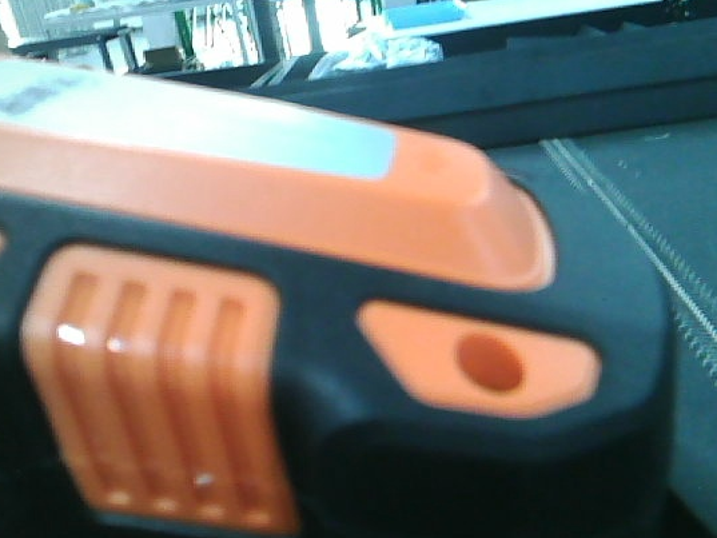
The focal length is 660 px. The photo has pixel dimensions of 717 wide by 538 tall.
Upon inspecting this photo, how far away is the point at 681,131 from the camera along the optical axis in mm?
625

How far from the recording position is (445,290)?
0.230ft

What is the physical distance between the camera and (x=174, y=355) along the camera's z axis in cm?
6.3

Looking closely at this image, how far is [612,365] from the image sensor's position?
65 millimetres

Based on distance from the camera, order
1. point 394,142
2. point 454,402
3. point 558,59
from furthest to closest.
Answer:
1. point 558,59
2. point 394,142
3. point 454,402

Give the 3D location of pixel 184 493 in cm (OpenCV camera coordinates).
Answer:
(-1.8, 2.3, 7.1)

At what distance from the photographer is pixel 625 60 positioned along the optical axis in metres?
0.631

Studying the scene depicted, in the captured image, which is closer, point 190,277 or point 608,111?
point 190,277

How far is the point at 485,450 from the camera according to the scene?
68 mm

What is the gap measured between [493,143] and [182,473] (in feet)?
2.095

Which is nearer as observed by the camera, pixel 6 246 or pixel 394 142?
pixel 6 246

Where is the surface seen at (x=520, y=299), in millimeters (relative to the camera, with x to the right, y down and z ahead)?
(17, 3, 71)

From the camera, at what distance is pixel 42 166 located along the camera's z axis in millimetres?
74

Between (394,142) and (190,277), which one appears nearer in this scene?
(190,277)

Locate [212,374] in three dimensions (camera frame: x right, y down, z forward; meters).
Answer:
(-0.014, 0.010, 0.063)

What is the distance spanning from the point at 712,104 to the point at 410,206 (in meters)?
0.677

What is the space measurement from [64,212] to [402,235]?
36mm

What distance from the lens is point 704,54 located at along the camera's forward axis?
0.625 m

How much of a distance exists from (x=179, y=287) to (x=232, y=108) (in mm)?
35

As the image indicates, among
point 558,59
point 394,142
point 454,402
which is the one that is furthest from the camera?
point 558,59

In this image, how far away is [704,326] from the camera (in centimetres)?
34.7

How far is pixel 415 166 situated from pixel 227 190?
0.95 inches

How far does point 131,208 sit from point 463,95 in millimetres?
620
